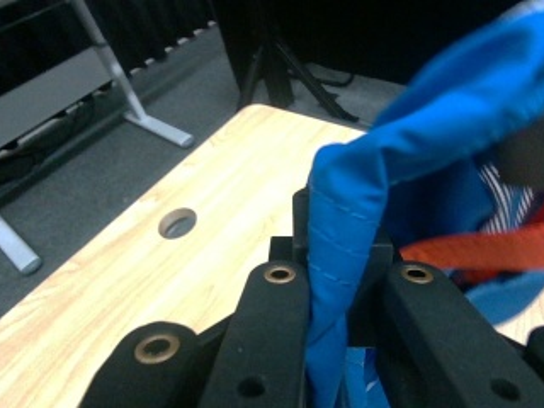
Determine the distance from point (48, 85) to the blue cloth near (444, 111). (in centimeters) A rough figure will do. Return JSON.
Answer: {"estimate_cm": 175}
depth from camera for point (39, 345)
(in centimeters) A rough figure will do. Return JSON.
Answer: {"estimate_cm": 39}
Which one is farther, camera-wise: point (4, 201) or the blue cloth near (444, 111)? Return JSON.
Answer: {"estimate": "point (4, 201)"}
From where this photo was taken, how far away is point (184, 101)? (in centimeters) A rough figure will do. Return JSON.
Answer: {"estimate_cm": 190}
Verify: point (48, 85) has smaller depth from the camera than point (211, 116). Return JSON.
Answer: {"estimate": true}
